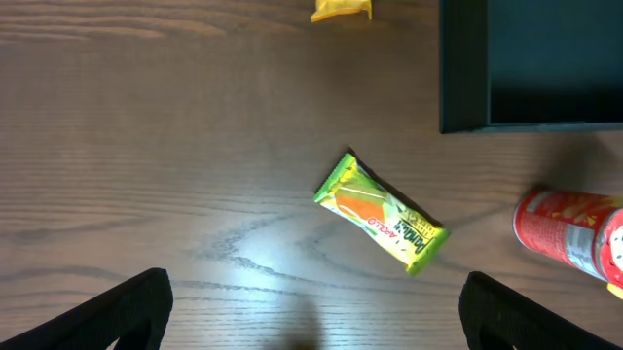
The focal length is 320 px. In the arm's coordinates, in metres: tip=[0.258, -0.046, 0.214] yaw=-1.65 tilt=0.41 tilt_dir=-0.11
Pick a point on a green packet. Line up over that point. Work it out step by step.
Green packet: at (351, 194)
Spot straight below the gripper: (309, 198)
Error right in the image ≈ 0.040 m
Error up in the image ≈ 0.006 m
Image right, in the arm's axes = (cos(yaw), sin(yaw)) = (cos(-1.65), sin(-1.65)) = (-0.079, -0.997)
Image up, in the arm's axes = (-sin(yaw), cos(yaw)) = (0.997, -0.079)
Move = error right × image right + error up × image up = 0.040 × (-0.079, -0.997) + 0.006 × (0.997, -0.079) = (0.003, -0.040) m
Goal = tip + move = (0.258, -0.046) + (0.003, -0.040) = (0.261, -0.086) m
Distance to move = √(0.003² + (-0.040)²) = 0.040 m
Lined up to begin with (within 0.02 m)? 0.040 ≥ 0.02, so no
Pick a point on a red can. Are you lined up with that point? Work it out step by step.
Red can: at (568, 223)
Spot straight below the gripper: (309, 198)
Error right in the image ≈ 0.209 m
Error up in the image ≈ -0.010 m
Image right, in the arm's axes = (cos(yaw), sin(yaw)) = (cos(-1.65), sin(-1.65)) = (-0.079, -0.997)
Image up, in the arm's axes = (-sin(yaw), cos(yaw)) = (0.997, -0.079)
Move = error right × image right + error up × image up = 0.209 × (-0.079, -0.997) + (-0.010) × (0.997, -0.079) = (-0.026, -0.208) m
Goal = tip + move = (0.258, -0.046) + (-0.026, -0.208) = (0.232, -0.254) m
Distance to move = √((-0.026)² + (-0.208)²) = 0.210 m
Lined up (within 0.02 m)? 0.210 ≥ 0.02, so no
